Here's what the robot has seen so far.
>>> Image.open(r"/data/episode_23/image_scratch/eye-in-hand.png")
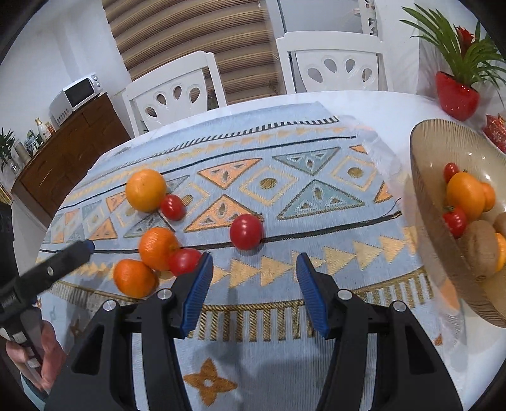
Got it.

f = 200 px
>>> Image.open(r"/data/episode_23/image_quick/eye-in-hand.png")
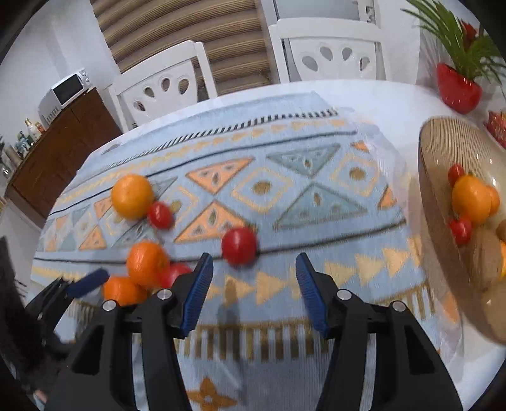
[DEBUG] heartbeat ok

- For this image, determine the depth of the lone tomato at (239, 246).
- 145 millimeters
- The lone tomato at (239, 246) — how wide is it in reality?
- 30 millimeters
